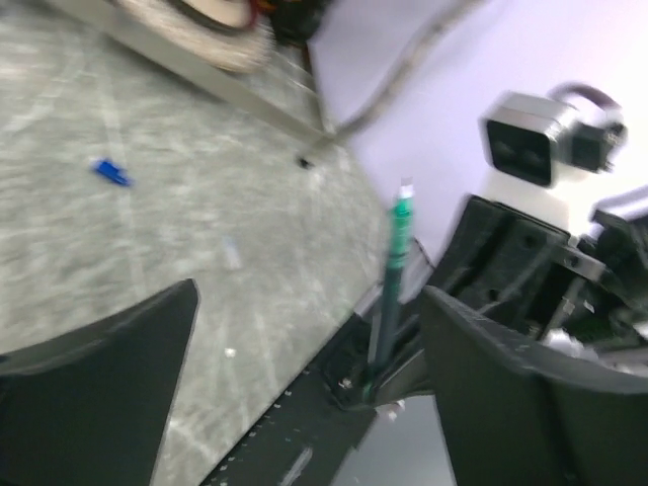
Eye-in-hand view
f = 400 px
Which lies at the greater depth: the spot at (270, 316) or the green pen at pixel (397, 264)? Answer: the spot at (270, 316)
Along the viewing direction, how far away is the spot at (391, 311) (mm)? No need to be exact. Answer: 177 mm
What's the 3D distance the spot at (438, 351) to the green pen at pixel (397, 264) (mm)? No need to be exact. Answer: 48 mm
